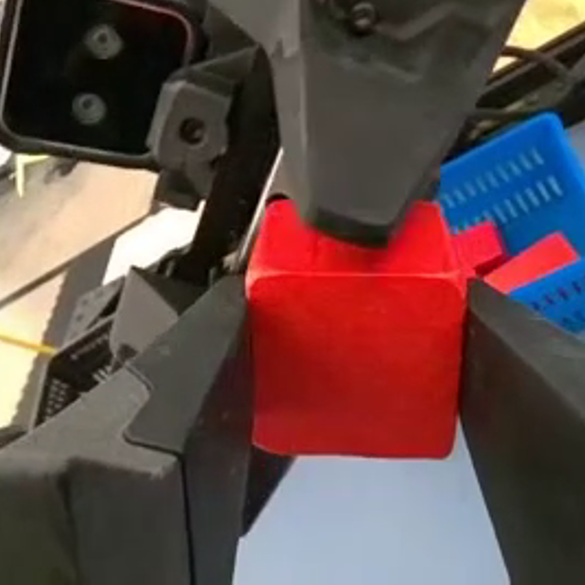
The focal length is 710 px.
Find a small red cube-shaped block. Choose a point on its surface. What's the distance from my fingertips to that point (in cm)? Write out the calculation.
Where the fingertips would meet: at (354, 322), depth ≈ 11.0 cm
Small red cube-shaped block: at (358, 310), depth ≈ 9.5 cm
Ahead = object depth - fingertip depth = 9.5 - 11.0 = -1.5 cm
Right of the fingertips ≈ -0.1 cm
Down from the fingertips ≈ -0.4 cm
Total distance = √(ahead² + right² + down²) = √((-1.5)² + (-0.1)² + (-0.4)²) = 1.6 cm
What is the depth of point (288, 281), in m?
0.096
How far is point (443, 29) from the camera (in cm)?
11.6
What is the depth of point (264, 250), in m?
0.104
